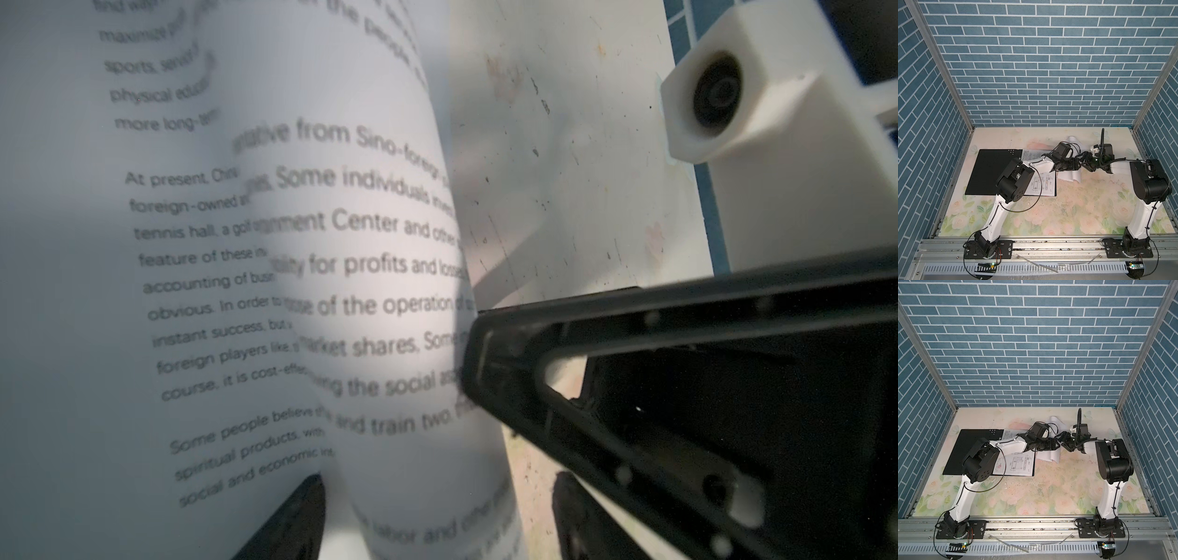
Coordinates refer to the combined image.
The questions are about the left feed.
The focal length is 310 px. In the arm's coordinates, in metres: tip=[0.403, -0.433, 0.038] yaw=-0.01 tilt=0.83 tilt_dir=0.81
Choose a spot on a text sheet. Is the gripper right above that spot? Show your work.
Text sheet: at (339, 266)
Going straight down, the gripper lands at: (392, 459)
Offset right in the picture ≈ -0.037 m
Offset up in the picture ≈ 0.055 m
Picture right, in the arm's axes = (cos(yaw), sin(yaw)) = (cos(-0.01), sin(-0.01)) = (1.000, -0.010)
Picture up, in the arm's axes = (-sin(yaw), cos(yaw)) = (0.010, 1.000)
Move = offset right · picture right + offset up · picture up = -0.037 · (1.000, -0.010) + 0.055 · (0.010, 1.000) = (-0.036, 0.055) m
Goal = tip + move = (0.403, -0.433) + (-0.036, 0.055) = (0.367, -0.378) m
Distance to move = √((-0.036)² + 0.055²) = 0.066 m
Lined up (within 0.02 m)? 0.066 ≥ 0.02, so no
